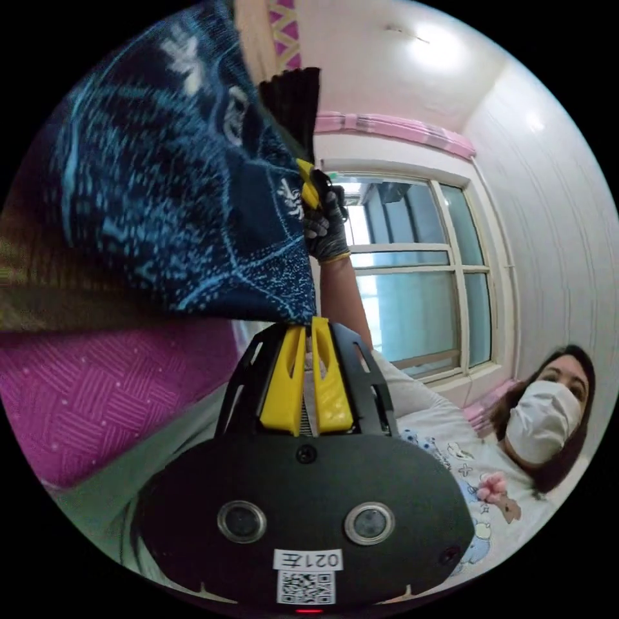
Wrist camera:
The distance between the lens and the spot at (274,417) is 0.06 m.
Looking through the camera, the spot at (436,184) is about 1.26 m away.
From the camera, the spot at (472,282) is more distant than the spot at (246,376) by 1.22 m.
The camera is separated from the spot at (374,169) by 1.26 m.
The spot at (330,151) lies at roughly 1.17 m from the camera.
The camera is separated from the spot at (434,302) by 1.33 m.
